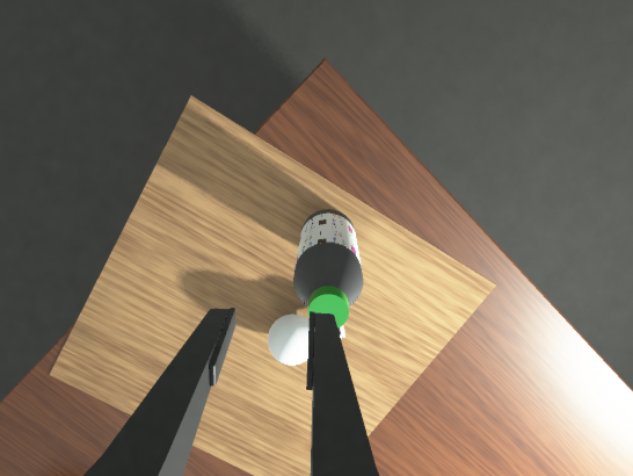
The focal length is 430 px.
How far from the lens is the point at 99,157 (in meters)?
1.128

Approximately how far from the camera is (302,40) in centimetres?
101.7

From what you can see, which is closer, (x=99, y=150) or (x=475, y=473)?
(x=475, y=473)

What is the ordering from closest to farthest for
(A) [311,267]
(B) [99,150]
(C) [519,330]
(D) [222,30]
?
(A) [311,267] → (C) [519,330] → (D) [222,30] → (B) [99,150]

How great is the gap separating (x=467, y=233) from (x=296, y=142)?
0.210 meters

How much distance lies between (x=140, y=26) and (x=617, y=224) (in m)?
1.320

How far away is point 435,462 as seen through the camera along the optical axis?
0.583m

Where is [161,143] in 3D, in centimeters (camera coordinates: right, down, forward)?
(-40.1, -24.5, 111.2)

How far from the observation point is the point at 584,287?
122.5 cm

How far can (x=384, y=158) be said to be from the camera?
1.456 feet

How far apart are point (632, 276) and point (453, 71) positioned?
2.520 feet

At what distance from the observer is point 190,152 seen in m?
0.445

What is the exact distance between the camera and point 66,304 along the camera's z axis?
4.217 feet

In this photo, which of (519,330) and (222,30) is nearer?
(519,330)

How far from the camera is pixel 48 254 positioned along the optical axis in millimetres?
1230

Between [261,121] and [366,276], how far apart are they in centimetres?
71.4

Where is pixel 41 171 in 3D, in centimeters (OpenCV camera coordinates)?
(-73.4, -17.8, 114.5)
